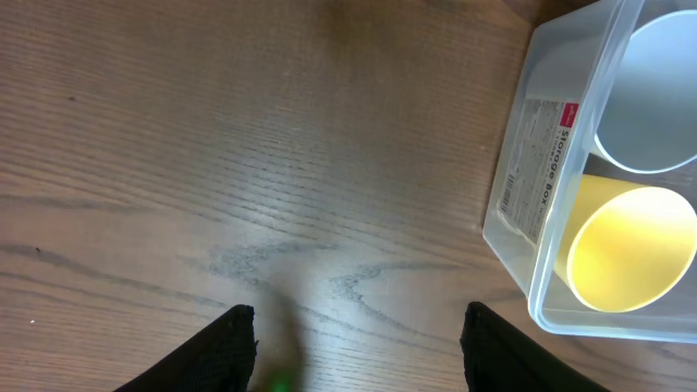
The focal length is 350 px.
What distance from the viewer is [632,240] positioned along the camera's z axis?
21.8 centimetres

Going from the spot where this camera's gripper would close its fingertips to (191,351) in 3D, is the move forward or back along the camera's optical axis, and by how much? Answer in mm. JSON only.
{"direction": "back", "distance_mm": 28}

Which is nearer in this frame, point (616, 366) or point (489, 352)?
point (489, 352)

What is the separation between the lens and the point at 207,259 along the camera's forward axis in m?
0.28

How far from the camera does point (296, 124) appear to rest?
0.818 ft

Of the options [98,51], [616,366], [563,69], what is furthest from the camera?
[616,366]

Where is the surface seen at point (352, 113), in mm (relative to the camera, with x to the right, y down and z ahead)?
(1, -58, 249)

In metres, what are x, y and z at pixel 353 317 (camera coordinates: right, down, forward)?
(0.002, 0.104, 0.303)

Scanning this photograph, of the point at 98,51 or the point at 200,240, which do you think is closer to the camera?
the point at 98,51

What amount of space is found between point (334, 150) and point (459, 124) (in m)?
0.09

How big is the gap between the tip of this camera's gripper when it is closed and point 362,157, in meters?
0.18

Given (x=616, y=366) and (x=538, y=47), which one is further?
(x=616, y=366)

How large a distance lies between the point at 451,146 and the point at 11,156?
310 millimetres

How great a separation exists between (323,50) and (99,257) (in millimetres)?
231

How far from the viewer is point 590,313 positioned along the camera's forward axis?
203 millimetres

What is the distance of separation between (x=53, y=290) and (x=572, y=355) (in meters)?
0.46

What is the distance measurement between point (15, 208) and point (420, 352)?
0.34 meters

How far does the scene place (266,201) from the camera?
0.872 ft

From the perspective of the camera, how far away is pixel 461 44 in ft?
0.78

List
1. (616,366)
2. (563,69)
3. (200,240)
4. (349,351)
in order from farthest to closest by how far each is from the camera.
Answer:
(616,366) > (349,351) > (200,240) > (563,69)

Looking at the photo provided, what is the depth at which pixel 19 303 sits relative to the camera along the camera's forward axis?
0.916 ft

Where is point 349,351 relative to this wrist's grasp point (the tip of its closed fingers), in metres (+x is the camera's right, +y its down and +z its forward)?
(-0.001, 0.104, 0.219)

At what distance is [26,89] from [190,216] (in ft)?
0.43

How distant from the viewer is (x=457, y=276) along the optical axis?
297 millimetres

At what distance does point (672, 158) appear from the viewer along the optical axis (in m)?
0.18

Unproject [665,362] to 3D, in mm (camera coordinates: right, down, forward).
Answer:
(308, 162, 343)

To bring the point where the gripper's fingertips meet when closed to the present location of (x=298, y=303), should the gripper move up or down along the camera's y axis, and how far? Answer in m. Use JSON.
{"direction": "down", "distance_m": 0.056}
